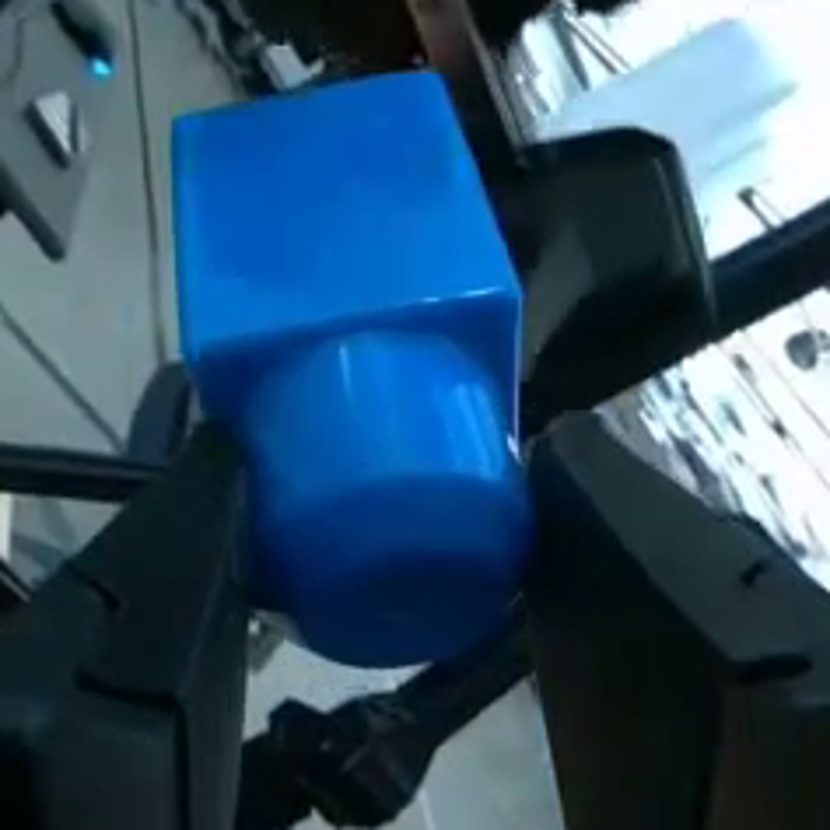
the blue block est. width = 0.030 m
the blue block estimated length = 0.061 m
